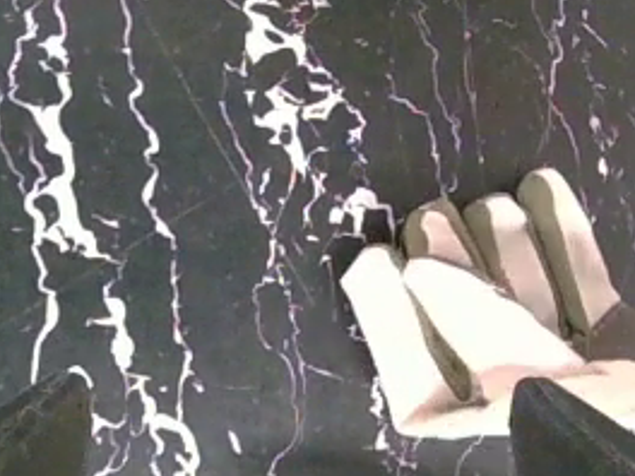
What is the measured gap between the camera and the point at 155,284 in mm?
386

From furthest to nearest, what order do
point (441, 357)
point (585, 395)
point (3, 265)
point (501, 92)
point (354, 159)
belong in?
point (501, 92) > point (354, 159) > point (441, 357) > point (3, 265) > point (585, 395)

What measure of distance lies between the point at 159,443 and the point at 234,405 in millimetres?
35

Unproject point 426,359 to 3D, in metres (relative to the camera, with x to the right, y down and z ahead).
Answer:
(0.045, 0.051, 0.391)

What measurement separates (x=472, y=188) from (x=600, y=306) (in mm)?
83

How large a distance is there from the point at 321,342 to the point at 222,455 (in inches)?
2.54

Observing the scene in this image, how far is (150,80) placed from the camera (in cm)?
39.4

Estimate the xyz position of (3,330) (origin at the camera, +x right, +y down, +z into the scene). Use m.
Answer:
(-0.122, 0.036, 0.363)

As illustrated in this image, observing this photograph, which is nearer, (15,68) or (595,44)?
(15,68)

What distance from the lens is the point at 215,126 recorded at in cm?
40.2

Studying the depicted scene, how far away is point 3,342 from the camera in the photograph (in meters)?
0.363

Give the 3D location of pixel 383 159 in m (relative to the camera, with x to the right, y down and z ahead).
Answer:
(0.030, -0.035, 0.429)

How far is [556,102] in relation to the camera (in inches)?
18.36

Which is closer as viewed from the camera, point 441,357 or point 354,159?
point 441,357

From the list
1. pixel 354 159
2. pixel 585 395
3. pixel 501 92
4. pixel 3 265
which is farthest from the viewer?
pixel 501 92

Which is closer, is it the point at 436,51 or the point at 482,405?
the point at 482,405

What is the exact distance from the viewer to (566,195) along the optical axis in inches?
17.60

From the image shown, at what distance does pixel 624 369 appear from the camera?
34.5 cm

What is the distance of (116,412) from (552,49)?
271 millimetres

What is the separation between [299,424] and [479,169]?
147 millimetres

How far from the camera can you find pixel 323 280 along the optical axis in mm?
413

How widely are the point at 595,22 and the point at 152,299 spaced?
0.263 metres

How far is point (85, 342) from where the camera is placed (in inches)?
14.73
